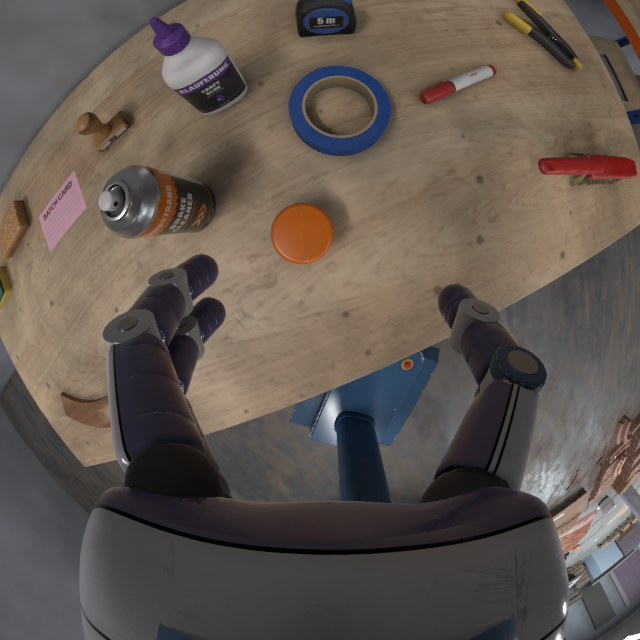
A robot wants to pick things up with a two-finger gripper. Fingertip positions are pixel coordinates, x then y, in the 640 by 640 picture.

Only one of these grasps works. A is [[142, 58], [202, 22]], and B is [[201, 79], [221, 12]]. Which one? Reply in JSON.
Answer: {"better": "A", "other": "misses"}

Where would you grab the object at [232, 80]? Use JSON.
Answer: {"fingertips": [[143, 63], [202, 18]]}

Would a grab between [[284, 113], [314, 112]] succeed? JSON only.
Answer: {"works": true}

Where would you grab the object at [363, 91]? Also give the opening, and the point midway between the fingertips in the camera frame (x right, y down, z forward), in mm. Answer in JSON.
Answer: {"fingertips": [[281, 107], [317, 110]], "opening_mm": 42, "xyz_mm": [-24, -242, 260]}

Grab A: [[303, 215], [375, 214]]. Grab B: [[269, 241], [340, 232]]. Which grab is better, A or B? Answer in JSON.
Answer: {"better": "B", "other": "finger_hits_object"}

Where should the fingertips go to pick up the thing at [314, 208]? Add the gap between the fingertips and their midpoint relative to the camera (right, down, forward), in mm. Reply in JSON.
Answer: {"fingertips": [[295, 196], [312, 269]], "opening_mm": 85, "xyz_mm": [-17, -96, 300]}

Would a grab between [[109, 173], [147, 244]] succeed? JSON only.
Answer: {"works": true}

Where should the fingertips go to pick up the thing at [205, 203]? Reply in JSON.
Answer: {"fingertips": [[106, 230], [161, 166]]}

